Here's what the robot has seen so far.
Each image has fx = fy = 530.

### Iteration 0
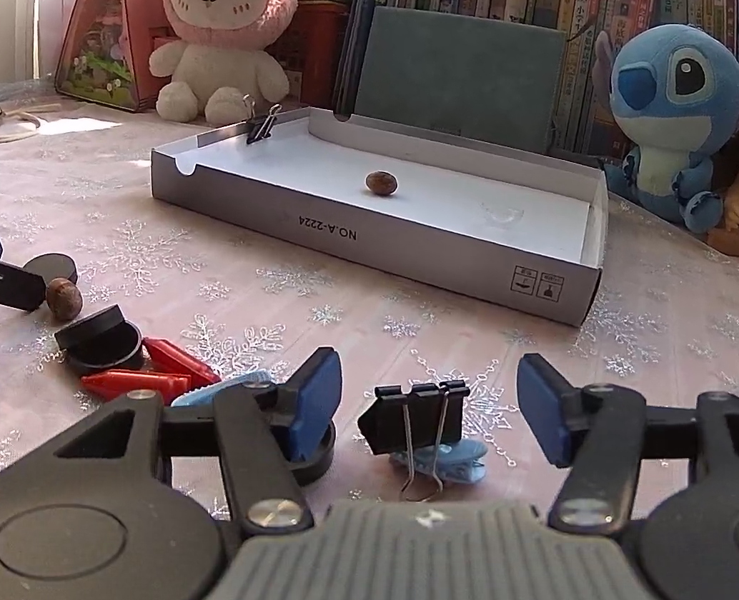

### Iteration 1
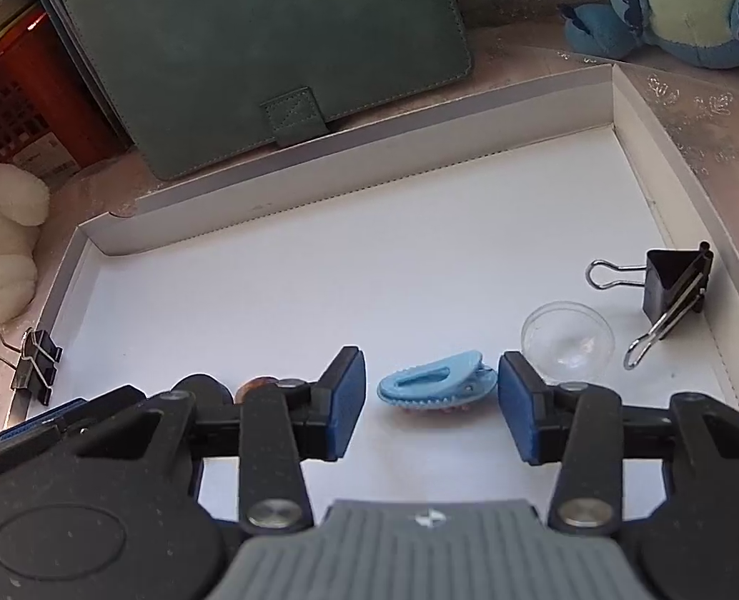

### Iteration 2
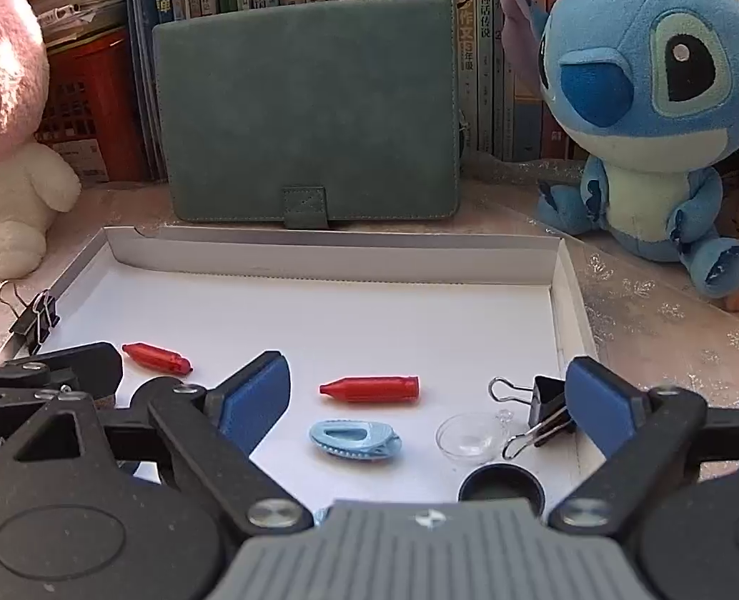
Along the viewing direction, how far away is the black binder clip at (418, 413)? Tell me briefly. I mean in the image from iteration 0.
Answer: Close to 14.7cm.
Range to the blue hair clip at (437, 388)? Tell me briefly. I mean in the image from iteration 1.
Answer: 16.9cm, roughly.
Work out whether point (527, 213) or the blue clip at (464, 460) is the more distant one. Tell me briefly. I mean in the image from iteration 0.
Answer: Point (527, 213), I'd say.
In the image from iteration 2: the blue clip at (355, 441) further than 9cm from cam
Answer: Yes
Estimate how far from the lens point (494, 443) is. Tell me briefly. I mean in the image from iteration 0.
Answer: Depth: 19.8cm.
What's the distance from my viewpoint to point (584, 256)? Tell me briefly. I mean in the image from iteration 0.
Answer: 33.4cm from the camera.
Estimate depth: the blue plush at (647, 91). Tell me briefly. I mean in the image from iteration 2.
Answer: The depth is 22.3cm.
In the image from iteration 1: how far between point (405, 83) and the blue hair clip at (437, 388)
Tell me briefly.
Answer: Somewhere around 17.9cm.
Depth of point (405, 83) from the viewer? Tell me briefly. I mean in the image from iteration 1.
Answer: Its depth is about 27.3cm.
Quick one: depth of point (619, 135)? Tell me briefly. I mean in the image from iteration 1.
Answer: That's 21.0cm.
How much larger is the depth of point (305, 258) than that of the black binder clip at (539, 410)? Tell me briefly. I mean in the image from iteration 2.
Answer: About 10.3cm further away.
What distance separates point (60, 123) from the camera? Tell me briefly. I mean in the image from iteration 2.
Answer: Looks like 41.5cm.
